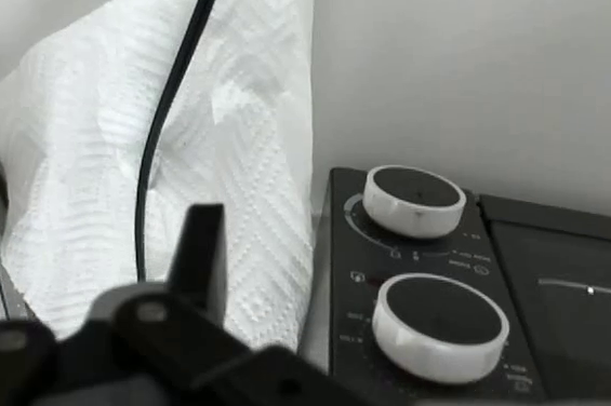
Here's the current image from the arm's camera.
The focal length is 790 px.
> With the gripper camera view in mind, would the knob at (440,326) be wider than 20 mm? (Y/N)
Y.
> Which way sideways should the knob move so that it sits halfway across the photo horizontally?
Left.
